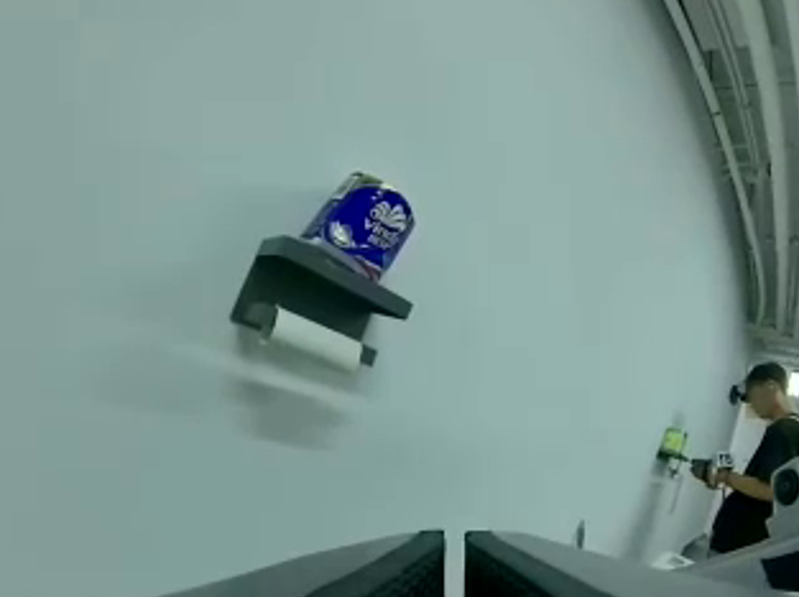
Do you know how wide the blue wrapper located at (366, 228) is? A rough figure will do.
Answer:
0.09 meters
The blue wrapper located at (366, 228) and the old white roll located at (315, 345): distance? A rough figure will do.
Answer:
0.13 meters
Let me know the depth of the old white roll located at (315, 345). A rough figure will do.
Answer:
0.37 meters
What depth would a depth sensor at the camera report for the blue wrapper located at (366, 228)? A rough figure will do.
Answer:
0.39 meters
